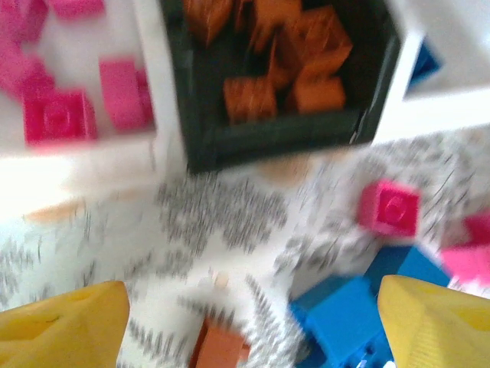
In this shot, which object is farther from the gripper's fingertips, the pink brick at column 467, row 261 or the pink lego at column 388, row 205?
Answer: pink brick
Looking from the gripper camera, is the magenta-pink brick at column 23, row 17 or the black container at column 217, row 145 the one closer to the fingertips?
Answer: black container
